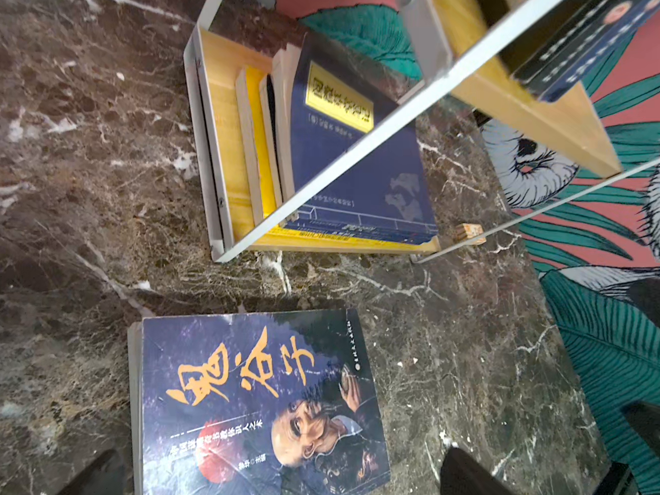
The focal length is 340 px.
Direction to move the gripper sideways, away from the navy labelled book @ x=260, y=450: right.
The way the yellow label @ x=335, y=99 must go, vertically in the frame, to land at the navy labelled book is down.
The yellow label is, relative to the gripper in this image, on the right.
